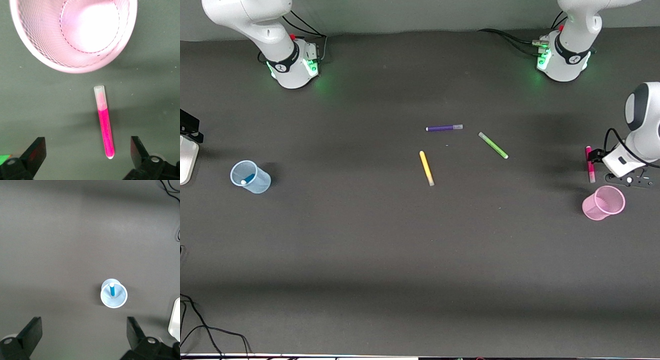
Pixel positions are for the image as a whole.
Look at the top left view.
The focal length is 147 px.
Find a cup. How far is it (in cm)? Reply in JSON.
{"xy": [36, 40], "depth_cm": 12.3}
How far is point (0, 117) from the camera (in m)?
0.254
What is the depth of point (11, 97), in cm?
23.9
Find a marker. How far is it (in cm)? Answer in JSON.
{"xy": [104, 123], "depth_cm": 23.5}
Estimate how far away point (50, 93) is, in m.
0.232
